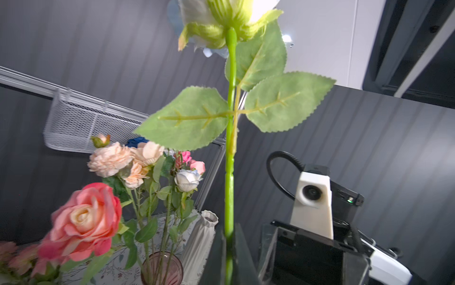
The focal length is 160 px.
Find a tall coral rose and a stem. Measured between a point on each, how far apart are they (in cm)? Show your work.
Tall coral rose: pixel (86, 220), depth ≈ 17.7 cm
Stem: pixel (231, 37), depth ≈ 9.2 cm
Gap across the image ≈ 21.0 cm
Depth gap = 17.7 - 9.2 = 8.5 cm
Distance = √(gap across the image² + depth gap²) = √(21.0² + 8.5²) = 22.7 cm
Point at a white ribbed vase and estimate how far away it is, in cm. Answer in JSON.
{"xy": [198, 245], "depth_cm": 57.6}
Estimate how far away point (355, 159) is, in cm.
66.5
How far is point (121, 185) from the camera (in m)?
0.338
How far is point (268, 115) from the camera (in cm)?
8.9
